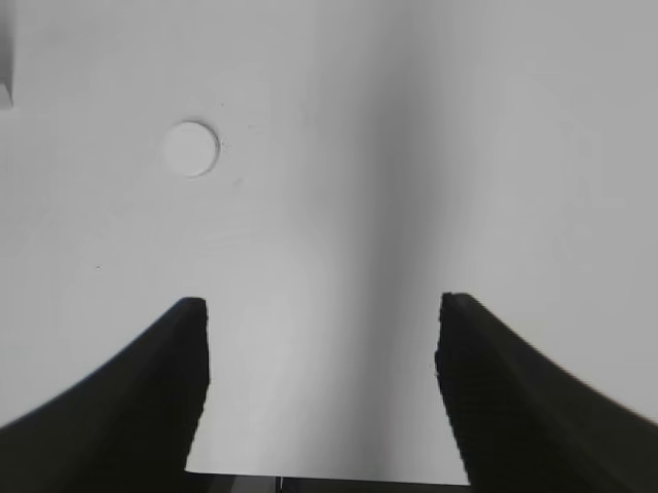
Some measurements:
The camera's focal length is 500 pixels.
Input: Need depth of the spot at <221, 446> from the camera.
A) 382 millimeters B) 718 millimeters
Output: A) 382 millimeters
Input: Say the depth of the spot at <423, 120>.
A) 369 millimeters B) 541 millimeters C) 792 millimeters
Output: A) 369 millimeters
Input: Please report the distance between the lens and the spot at <457, 86>.
A) 525 millimeters B) 1069 millimeters C) 368 millimeters D) 749 millimeters
Output: C) 368 millimeters
Input: Report the point-to-point distance between the spot at <221, 446> and the spot at <457, 86>.
A) 163 millimeters B) 626 millimeters C) 319 millimeters D) 83 millimeters
Output: C) 319 millimeters
Input: Camera distance of the spot at <606, 425>?
A) 70 millimeters B) 34 millimeters
Output: A) 70 millimeters
Input: How far is the spot at <139, 16> from me, looking through this camera?
A) 370 millimeters B) 909 millimeters C) 580 millimeters
Output: A) 370 millimeters
Input: What distance separates the spot at <362, 354> from the camera?
A) 237 millimeters B) 604 millimeters C) 378 millimeters D) 149 millimeters
Output: C) 378 millimeters
Input: the depth at the spot at <593, 368>?
A) 123 millimeters B) 376 millimeters C) 215 millimeters
Output: B) 376 millimeters
